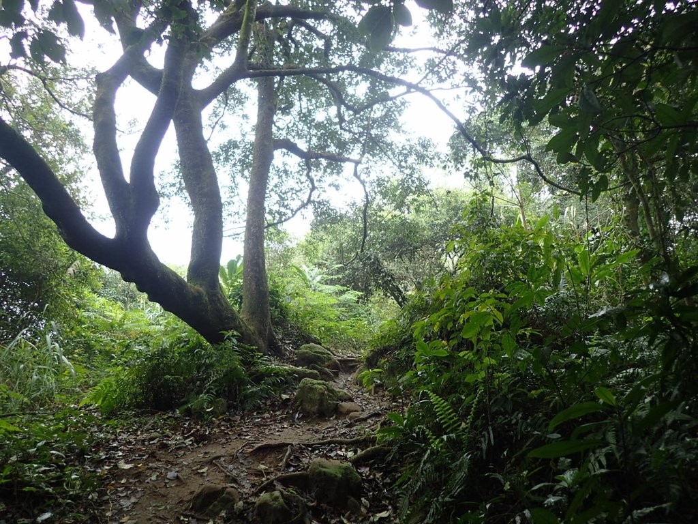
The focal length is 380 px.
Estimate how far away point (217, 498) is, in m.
2.992
